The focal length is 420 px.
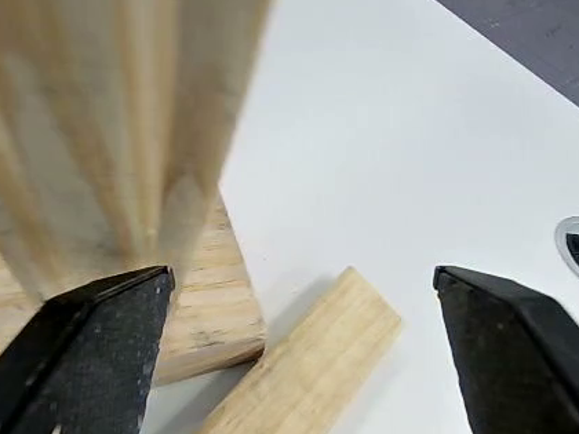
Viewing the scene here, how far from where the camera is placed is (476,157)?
0.283 m

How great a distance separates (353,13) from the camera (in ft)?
1.174

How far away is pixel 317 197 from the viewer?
23.4 centimetres

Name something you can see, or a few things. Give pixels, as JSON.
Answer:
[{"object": "upright leg", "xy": [93, 61]}]

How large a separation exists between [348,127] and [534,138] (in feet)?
0.478

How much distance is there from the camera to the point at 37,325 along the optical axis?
65 millimetres

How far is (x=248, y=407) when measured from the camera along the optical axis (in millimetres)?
149

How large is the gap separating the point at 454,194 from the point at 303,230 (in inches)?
4.16

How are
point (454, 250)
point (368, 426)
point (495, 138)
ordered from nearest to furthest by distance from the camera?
point (368, 426) → point (454, 250) → point (495, 138)

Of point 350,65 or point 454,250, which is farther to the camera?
point 350,65

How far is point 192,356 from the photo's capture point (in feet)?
0.488

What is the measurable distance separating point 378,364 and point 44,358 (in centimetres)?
15.3

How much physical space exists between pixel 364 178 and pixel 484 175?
0.087 m

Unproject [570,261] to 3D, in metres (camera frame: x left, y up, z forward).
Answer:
(-0.168, -0.026, 0.243)

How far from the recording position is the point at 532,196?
271 mm

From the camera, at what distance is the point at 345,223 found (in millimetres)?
227

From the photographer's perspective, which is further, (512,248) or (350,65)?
(350,65)

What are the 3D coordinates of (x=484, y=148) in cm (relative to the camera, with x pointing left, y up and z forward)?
(-13.5, 4.7, 29.0)
